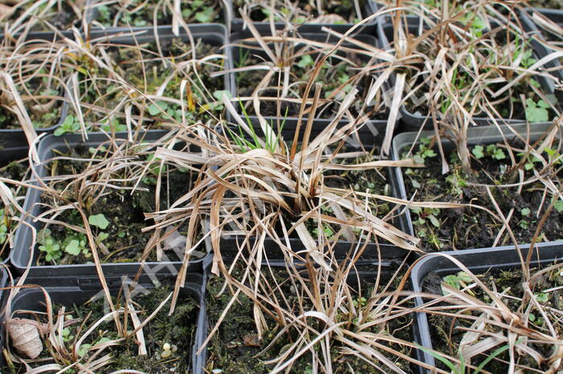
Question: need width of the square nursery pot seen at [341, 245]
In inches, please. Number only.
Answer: 3.5

